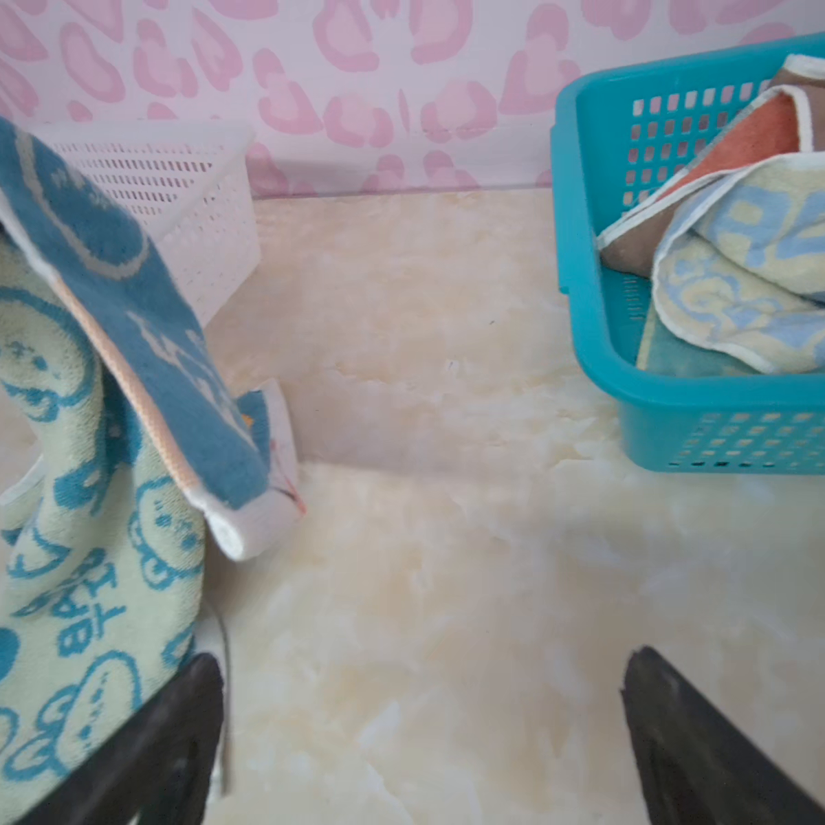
What distance is the towel seen at 86,594 from the robot's fingertips (centimetres)? Roughly is fine.
Approx. 23 cm.
